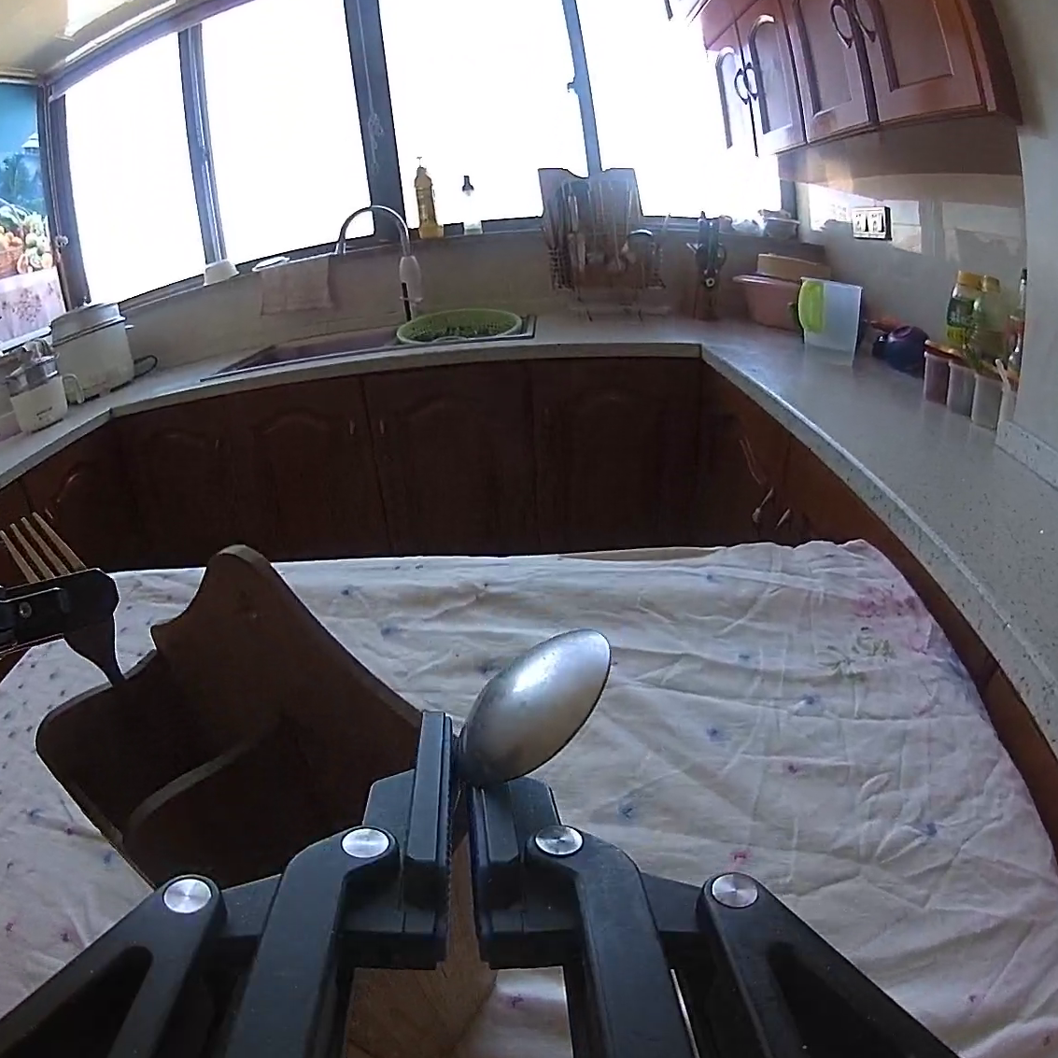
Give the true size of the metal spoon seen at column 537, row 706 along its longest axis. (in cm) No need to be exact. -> The estimate for the length of the metal spoon seen at column 537, row 706 is 4 cm.
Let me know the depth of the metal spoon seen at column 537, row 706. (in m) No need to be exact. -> Along the camera's viewing axis, the metal spoon seen at column 537, row 706 is 0.10 m out.
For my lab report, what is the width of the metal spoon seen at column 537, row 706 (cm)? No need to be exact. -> From the image, the width of the metal spoon seen at column 537, row 706 is estimated at 2 cm.
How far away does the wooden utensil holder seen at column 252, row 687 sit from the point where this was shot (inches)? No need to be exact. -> From the lens, the wooden utensil holder seen at column 252, row 687 is about 6 in away.
